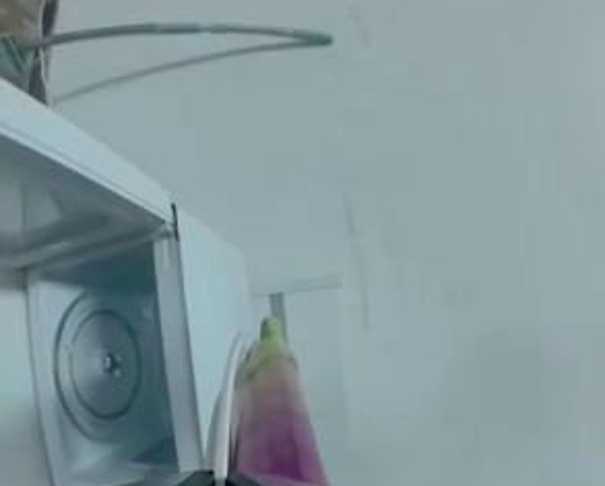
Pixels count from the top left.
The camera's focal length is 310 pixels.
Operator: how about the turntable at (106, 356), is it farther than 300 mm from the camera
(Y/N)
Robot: Y.
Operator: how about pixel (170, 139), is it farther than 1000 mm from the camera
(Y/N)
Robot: N.
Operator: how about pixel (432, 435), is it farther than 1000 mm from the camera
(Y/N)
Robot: N.
